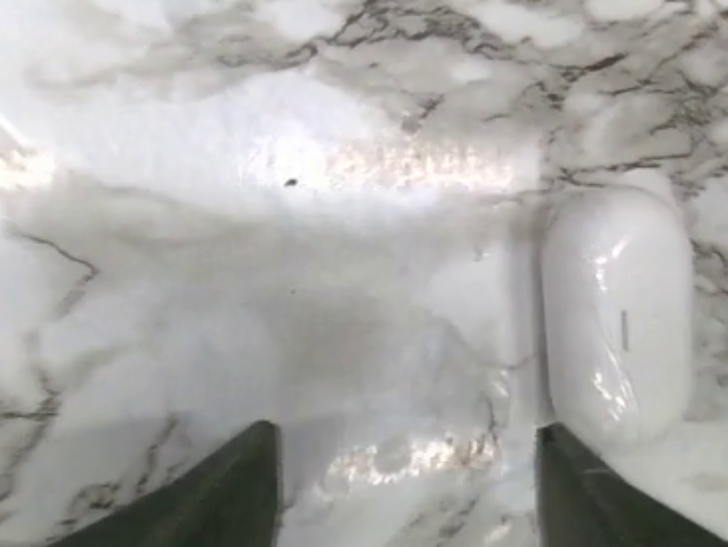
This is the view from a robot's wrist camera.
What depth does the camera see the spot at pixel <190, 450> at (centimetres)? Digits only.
17.2
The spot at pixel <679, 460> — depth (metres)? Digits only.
0.218
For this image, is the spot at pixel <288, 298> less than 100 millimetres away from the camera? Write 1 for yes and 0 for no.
0
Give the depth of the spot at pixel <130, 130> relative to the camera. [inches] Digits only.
6.5
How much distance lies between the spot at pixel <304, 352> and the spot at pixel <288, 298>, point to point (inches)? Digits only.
0.5
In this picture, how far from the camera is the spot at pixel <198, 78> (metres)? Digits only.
0.170
